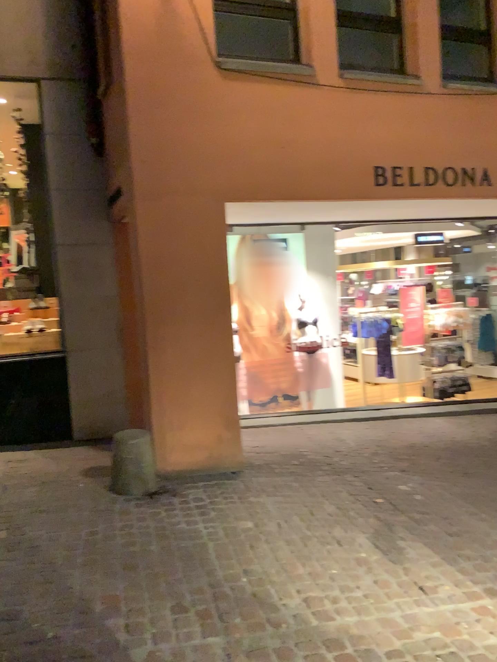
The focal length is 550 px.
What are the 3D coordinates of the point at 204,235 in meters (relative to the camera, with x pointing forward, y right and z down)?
(4.35, -0.34, -0.70)

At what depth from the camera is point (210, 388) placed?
4.42 meters

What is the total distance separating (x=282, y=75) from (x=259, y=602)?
387 centimetres

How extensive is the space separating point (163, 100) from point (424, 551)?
3595 mm

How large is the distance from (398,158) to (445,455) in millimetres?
2727

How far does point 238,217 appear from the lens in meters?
4.72

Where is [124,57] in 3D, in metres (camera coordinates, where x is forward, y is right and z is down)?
(4.07, -0.91, -1.98)

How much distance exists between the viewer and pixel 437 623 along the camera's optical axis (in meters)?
2.50

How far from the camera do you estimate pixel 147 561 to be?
296cm

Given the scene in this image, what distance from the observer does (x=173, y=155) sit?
4234mm

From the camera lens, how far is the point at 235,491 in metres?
4.01

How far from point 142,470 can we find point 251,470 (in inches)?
37.8

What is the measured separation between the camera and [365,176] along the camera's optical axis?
15.9 feet

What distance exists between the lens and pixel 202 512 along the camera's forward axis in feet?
11.9

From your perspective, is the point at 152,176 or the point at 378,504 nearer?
the point at 378,504

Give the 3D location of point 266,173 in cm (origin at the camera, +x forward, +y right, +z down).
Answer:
(454, 16, -125)

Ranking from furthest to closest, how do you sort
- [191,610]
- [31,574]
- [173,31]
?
[173,31], [31,574], [191,610]

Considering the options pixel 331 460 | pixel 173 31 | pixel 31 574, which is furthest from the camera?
pixel 331 460

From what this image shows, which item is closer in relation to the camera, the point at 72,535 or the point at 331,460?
the point at 72,535

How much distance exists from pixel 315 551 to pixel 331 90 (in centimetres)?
366

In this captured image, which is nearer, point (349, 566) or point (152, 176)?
point (349, 566)

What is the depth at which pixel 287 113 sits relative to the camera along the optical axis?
180 inches

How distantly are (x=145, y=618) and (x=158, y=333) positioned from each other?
219cm
